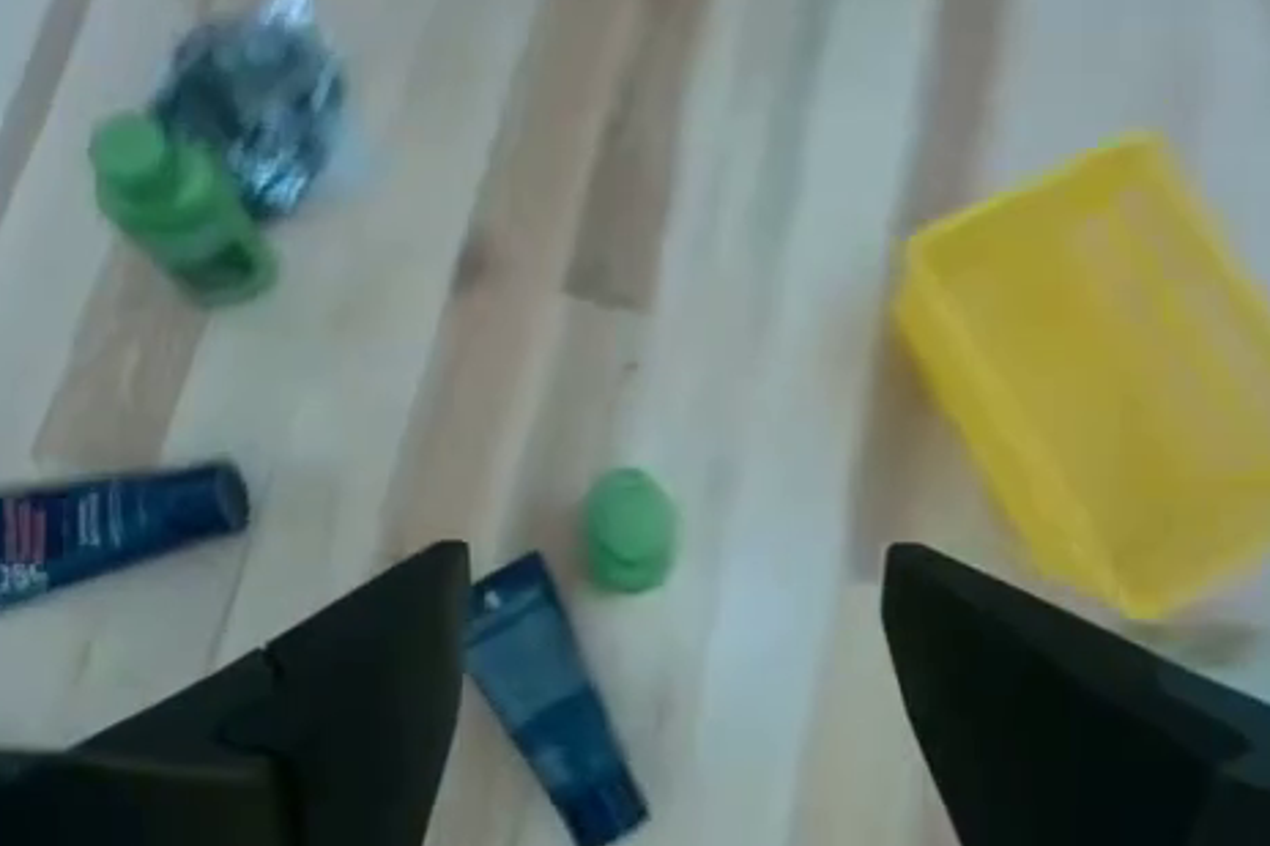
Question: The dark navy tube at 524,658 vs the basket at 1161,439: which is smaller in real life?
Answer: The dark navy tube

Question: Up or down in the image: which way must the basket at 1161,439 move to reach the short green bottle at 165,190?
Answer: Up

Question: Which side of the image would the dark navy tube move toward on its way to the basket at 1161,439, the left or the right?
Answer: Right

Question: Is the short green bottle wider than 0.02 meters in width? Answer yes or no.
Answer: Yes

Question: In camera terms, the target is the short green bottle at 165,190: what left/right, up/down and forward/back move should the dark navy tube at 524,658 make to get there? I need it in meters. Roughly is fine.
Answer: Left by 0.11 meters; up by 0.15 meters; back by 0.05 meters

